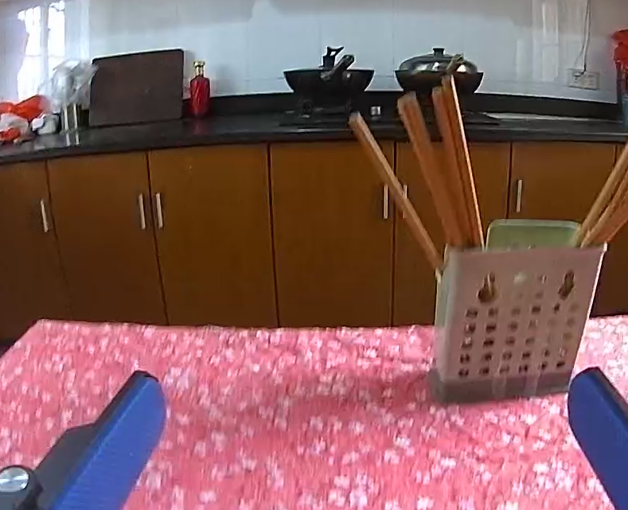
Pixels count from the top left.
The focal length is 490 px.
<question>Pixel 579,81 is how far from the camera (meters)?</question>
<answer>1.90 metres</answer>
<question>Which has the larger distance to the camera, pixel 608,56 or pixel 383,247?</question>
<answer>pixel 608,56</answer>
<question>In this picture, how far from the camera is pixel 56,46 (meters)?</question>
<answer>1.85 metres</answer>
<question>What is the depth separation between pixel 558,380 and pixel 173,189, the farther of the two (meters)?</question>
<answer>1.08 metres</answer>
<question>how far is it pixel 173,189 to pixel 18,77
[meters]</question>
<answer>1.22 metres</answer>
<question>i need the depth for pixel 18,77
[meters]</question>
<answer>1.89 metres</answer>
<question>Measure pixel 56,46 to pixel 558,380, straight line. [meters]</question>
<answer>2.28 metres</answer>
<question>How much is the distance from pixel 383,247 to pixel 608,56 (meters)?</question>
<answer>1.49 metres</answer>
